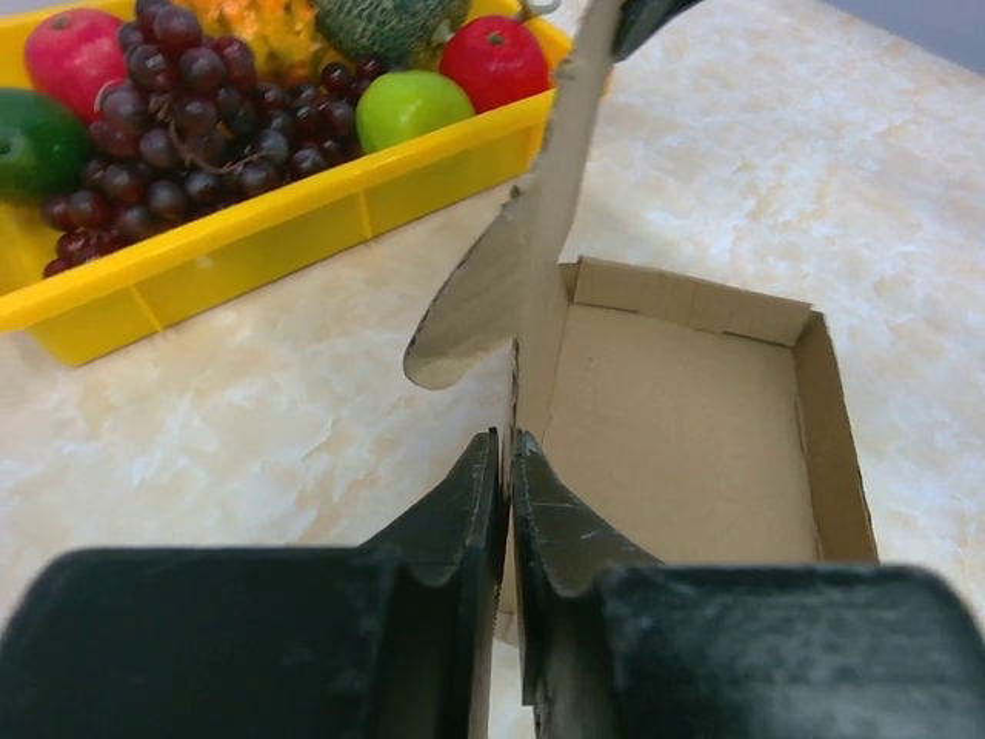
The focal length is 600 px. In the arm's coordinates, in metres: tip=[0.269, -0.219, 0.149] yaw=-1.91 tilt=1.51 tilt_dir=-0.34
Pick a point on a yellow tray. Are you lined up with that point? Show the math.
Yellow tray: at (100, 307)
Where the gripper would land if lowered straight down: (488, 600)
Offset right in the picture ≈ -0.187 m
Offset up in the picture ≈ 0.115 m
Picture right, in the arm's axes = (cos(yaw), sin(yaw)) = (cos(-1.91), sin(-1.91)) = (-0.333, -0.943)
Picture up, in the arm's axes = (-sin(yaw), cos(yaw)) = (0.943, -0.333)
Move = offset right × picture right + offset up × picture up = -0.187 × (-0.333, -0.943) + 0.115 × (0.943, -0.333) = (0.171, 0.138) m
New position = tip + move = (0.269, -0.219) + (0.171, 0.138) = (0.440, -0.081) m
Length of the move = √(0.171² + 0.138²) = 0.220 m
Lined up (within 0.02 m)? 0.220 ≥ 0.02, so no
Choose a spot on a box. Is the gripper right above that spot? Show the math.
Box: at (682, 401)
Where the gripper would land if lowered straight down: (488, 600)
Offset right in the picture ≈ 0.099 m
Offset up in the picture ≈ 0.104 m
Picture right, in the arm's axes = (cos(yaw), sin(yaw)) = (cos(-1.91), sin(-1.91)) = (-0.333, -0.943)
Picture up, in the arm's axes = (-sin(yaw), cos(yaw)) = (0.943, -0.333)
Move = offset right × picture right + offset up × picture up = 0.099 × (-0.333, -0.943) + 0.104 × (0.943, -0.333) = (0.065, -0.128) m
New position = tip + move = (0.269, -0.219) + (0.065, -0.128) = (0.334, -0.347) m
Length of the move = √(0.065² + (-0.128)²) = 0.144 m
Lined up (within 0.02 m)? 0.144 ≥ 0.02, so no
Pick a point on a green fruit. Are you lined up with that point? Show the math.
Green fruit: at (46, 150)
Where the gripper would land if lowered straight down: (488, 600)
Offset right in the picture ≈ -0.239 m
Offset up in the picture ≈ 0.202 m
Picture right, in the arm's axes = (cos(yaw), sin(yaw)) = (cos(-1.91), sin(-1.91)) = (-0.333, -0.943)
Picture up, in the arm's axes = (-sin(yaw), cos(yaw)) = (0.943, -0.333)
Move = offset right × picture right + offset up × picture up = -0.239 × (-0.333, -0.943) + 0.202 × (0.943, -0.333) = (0.270, 0.158) m
New position = tip + move = (0.269, -0.219) + (0.270, 0.158) = (0.539, -0.061) m
Length of the move = √(0.270² + 0.158²) = 0.313 m
Lined up (within 0.02 m)? 0.313 ≥ 0.02, so no
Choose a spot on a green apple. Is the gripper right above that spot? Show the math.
Green apple: at (405, 107)
Where the gripper would land if lowered straight down: (488, 600)
Offset right in the picture ≈ -0.056 m
Offset up in the picture ≈ 0.251 m
Picture right, in the arm's axes = (cos(yaw), sin(yaw)) = (cos(-1.91), sin(-1.91)) = (-0.333, -0.943)
Picture up, in the arm's axes = (-sin(yaw), cos(yaw)) = (0.943, -0.333)
Move = offset right × picture right + offset up × picture up = -0.056 × (-0.333, -0.943) + 0.251 × (0.943, -0.333) = (0.255, -0.031) m
New position = tip + move = (0.269, -0.219) + (0.255, -0.031) = (0.524, -0.250) m
Length of the move = √(0.255² + (-0.031)²) = 0.257 m
Lined up (within 0.02 m)? 0.257 ≥ 0.02, so no
